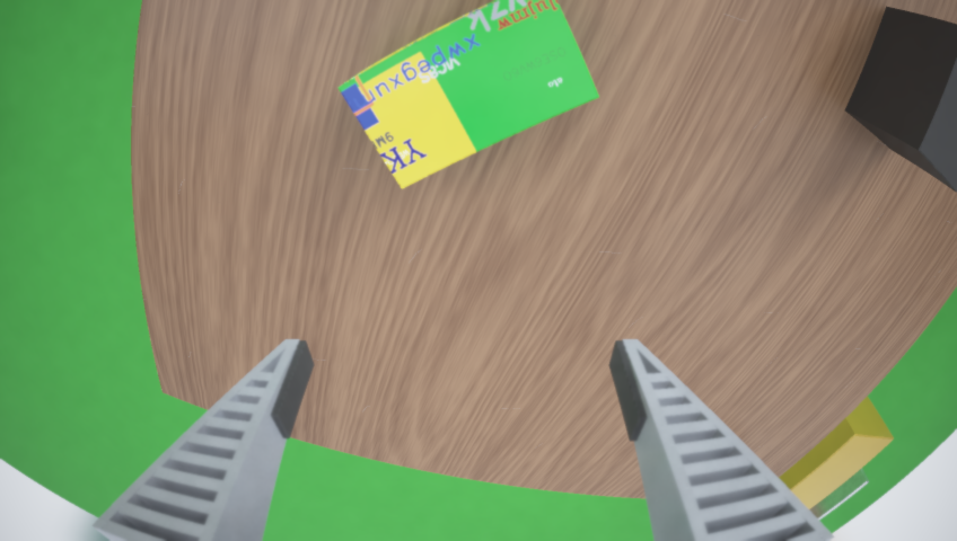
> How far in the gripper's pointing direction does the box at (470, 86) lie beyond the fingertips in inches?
3.2 inches
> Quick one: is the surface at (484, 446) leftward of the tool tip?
no
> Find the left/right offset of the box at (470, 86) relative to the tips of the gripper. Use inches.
right 0.1 inches
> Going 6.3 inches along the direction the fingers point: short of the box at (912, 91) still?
no
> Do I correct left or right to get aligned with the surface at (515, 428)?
right
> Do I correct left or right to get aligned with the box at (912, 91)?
right
